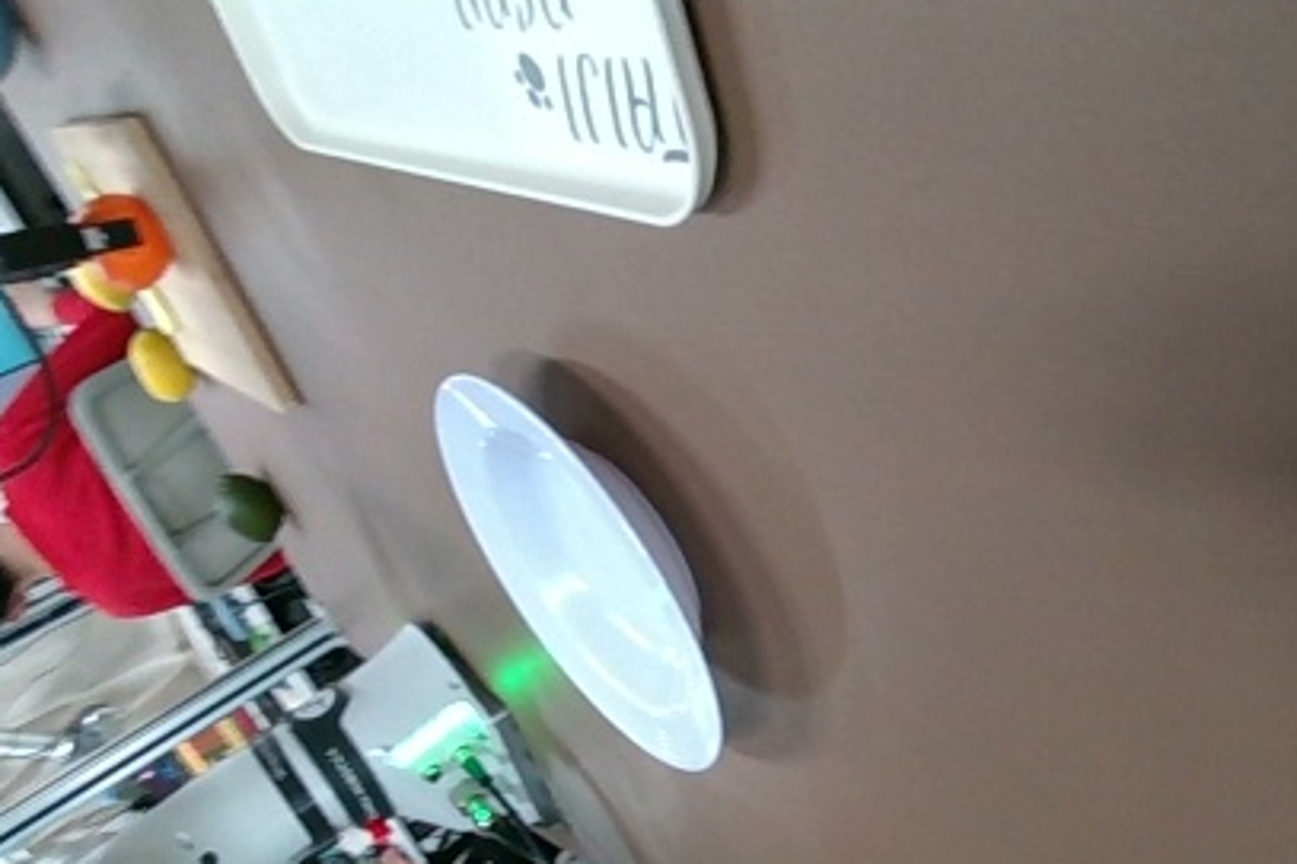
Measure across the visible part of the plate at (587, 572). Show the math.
Real size ≈ 20.8 cm
Edges: (462, 373), (718, 757)
Apparent size = √((718 - 462)² + (757 - 373)²) = 462 px
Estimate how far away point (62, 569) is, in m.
2.089
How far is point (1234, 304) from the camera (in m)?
0.254
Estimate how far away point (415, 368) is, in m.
0.720
